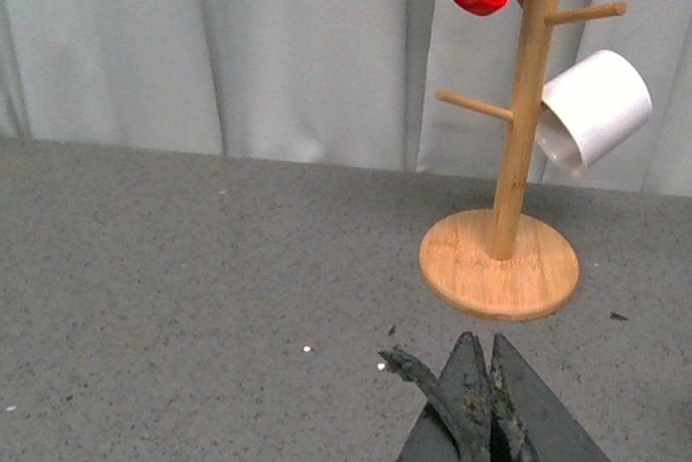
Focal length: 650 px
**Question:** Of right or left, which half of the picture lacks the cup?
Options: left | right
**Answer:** left

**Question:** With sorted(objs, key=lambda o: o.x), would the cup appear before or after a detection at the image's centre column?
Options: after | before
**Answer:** after

